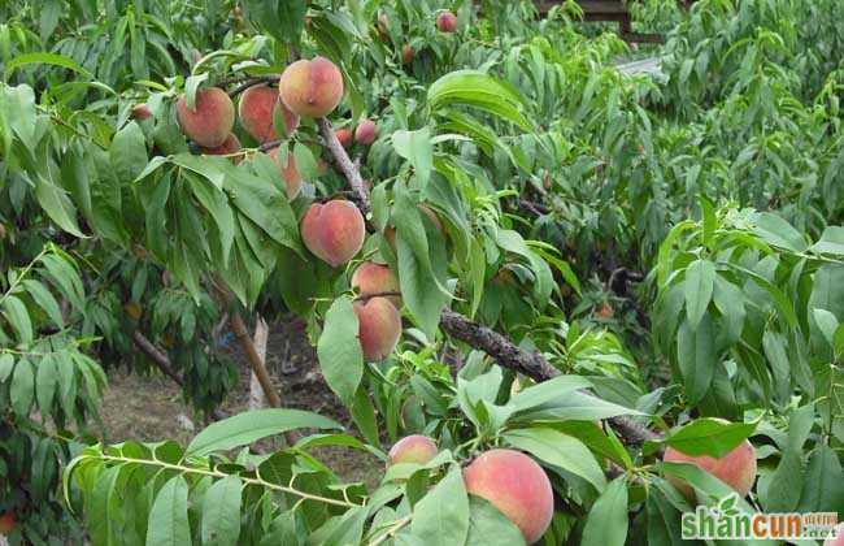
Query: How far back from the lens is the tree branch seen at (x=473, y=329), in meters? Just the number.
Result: 1.452
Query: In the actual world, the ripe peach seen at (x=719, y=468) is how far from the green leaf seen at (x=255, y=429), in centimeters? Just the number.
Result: 37.7
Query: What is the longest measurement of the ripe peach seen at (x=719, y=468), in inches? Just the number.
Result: 2.7
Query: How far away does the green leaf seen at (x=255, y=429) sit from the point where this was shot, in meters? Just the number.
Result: 1.221
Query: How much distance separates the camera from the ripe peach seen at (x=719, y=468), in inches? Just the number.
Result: 45.6
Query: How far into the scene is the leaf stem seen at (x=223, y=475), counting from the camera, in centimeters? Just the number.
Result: 120.1
